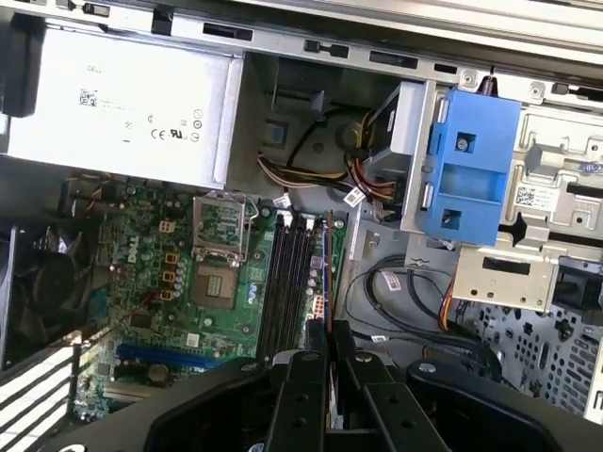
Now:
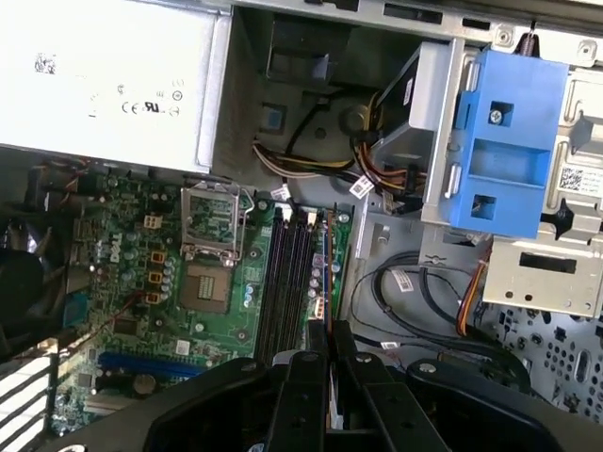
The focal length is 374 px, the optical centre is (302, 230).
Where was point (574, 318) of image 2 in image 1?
[538, 314]
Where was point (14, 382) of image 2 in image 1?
[41, 371]
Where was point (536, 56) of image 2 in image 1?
[495, 94]
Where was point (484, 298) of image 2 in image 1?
[454, 296]
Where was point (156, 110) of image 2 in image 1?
[180, 136]
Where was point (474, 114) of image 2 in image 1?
[443, 142]
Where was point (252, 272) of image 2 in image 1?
[256, 272]
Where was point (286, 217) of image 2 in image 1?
[287, 224]
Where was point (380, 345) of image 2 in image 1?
[370, 338]
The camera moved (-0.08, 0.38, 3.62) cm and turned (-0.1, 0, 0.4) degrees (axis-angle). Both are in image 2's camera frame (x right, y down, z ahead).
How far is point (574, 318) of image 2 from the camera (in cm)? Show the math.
Match in image 1: (538, 314)
Lens distortion: small
Corrected for the turn = (538, 314) rotated by (0.1, 0, -0.4) degrees = (538, 312)
Shift in x = 538 - 574 = -36 px
Pixels from centre = 538 - 302 = 236 px
Depth = (focal length · move right - pixels from centre · move ahead) / shift = (374 · (-0.08) - 236 · 3.62) / (-36) = (-29.92 - 854.32) / (-36) = -884.24 / (-36) = 24.6 cm
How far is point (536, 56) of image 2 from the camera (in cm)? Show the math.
Match in image 1: (495, 94)
Lens distortion: small
Corrected for the turn = (495, 94) rotated by (0.1, 0, -0.4) degrees = (494, 92)
Shift in x = 494 - 536 = -42 px
Pixels from centre = 494 - 302 = 192 px
Depth = (focal length · move right - pixels from centre · move ahead) / shift = (374 · (-0.08) - 192 · 3.62) / (-42) = (-29.92 - 695.04) / (-42) = -724.96 / (-42) = 17.3 cm
